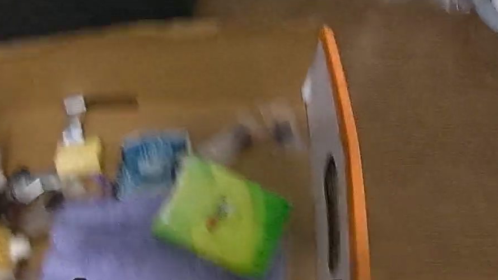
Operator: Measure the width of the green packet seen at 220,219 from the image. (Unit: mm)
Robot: 65 mm.
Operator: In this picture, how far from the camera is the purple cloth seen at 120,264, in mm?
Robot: 230 mm.
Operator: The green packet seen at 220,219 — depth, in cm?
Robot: 22.3 cm.
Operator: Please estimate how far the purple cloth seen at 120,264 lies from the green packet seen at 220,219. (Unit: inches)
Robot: 2.5 in.
